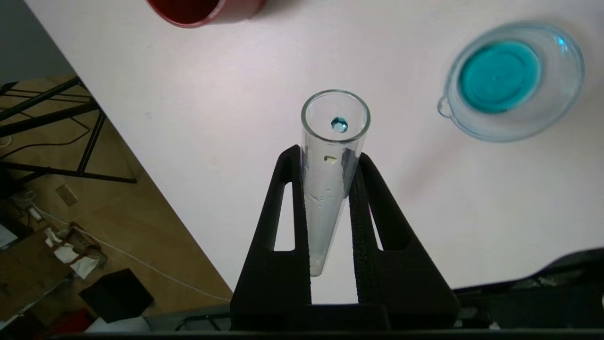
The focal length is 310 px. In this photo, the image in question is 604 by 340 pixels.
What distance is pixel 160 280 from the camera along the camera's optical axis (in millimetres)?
1911

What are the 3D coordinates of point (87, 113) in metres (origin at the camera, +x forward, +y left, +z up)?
(1.488, 1.043, 0.266)

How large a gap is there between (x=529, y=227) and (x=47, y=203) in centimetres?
249.2

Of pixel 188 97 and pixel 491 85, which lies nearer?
pixel 491 85

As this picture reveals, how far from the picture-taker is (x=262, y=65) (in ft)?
1.055

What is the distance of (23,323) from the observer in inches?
92.40

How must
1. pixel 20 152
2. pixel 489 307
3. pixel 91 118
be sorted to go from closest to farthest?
pixel 489 307, pixel 91 118, pixel 20 152

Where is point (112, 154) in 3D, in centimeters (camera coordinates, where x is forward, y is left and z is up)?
(157.6, 97.5, 6.7)

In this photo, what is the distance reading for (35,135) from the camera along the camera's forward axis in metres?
1.662

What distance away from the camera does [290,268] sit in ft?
0.257

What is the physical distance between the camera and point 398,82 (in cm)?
28.9

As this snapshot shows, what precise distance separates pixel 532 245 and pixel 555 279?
4.9cm

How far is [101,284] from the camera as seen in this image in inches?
71.52

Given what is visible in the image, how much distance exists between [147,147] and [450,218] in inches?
15.42

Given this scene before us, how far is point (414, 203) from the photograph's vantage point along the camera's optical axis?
1.093 feet

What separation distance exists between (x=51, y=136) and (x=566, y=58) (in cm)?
208.5

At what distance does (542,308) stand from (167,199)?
490 mm

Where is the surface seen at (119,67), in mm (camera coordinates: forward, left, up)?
(377, 225, 125)

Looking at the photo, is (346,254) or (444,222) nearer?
(444,222)

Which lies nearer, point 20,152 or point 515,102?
point 515,102

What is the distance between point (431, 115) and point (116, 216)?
1951mm

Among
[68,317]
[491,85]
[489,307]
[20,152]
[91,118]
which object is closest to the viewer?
[491,85]

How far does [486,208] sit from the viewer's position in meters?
0.311
